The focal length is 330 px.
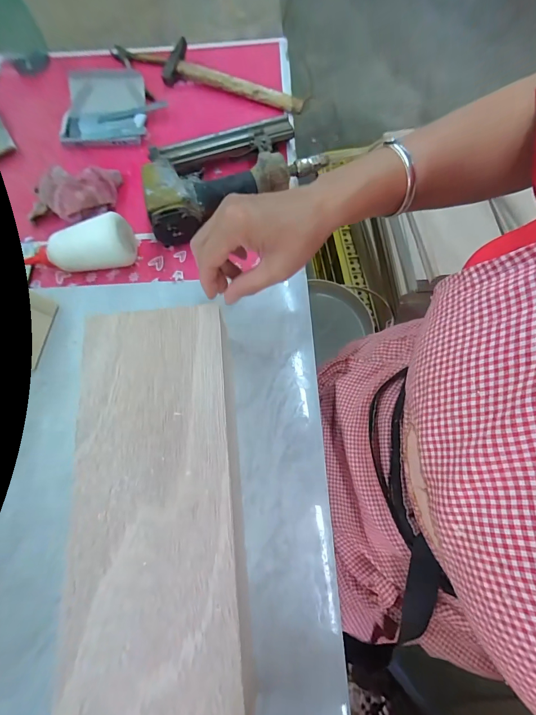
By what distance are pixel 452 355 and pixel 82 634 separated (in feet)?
1.02

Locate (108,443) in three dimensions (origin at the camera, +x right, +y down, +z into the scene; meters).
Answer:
(-0.131, 0.071, 0.271)

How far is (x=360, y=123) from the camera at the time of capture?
151.0 centimetres

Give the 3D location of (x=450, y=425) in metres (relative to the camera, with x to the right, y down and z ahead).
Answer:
(0.100, 0.038, 0.181)

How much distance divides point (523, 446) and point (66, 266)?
0.50m

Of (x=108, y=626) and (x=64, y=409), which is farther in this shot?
(x=64, y=409)

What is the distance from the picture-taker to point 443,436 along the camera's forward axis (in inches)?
7.26

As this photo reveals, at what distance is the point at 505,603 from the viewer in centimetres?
14.9

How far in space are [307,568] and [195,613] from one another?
0.420 feet

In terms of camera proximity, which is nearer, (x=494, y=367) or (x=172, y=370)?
(x=494, y=367)

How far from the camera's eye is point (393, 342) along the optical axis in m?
0.39

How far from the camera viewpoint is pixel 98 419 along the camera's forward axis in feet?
0.91

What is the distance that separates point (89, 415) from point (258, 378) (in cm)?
17.6

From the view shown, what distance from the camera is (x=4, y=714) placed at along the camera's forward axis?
11.41 inches

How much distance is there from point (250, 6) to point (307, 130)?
32.98 inches

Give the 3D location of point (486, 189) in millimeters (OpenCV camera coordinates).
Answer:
(201, -154, 303)

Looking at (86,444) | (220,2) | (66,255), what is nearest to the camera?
(86,444)

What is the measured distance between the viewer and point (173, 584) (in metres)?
0.24

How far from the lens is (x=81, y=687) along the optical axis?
22.2 centimetres

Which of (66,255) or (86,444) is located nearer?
(86,444)

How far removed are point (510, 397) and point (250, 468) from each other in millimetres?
252

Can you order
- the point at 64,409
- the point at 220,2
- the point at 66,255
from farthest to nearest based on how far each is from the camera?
the point at 220,2 → the point at 66,255 → the point at 64,409

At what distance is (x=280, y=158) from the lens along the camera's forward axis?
437 millimetres
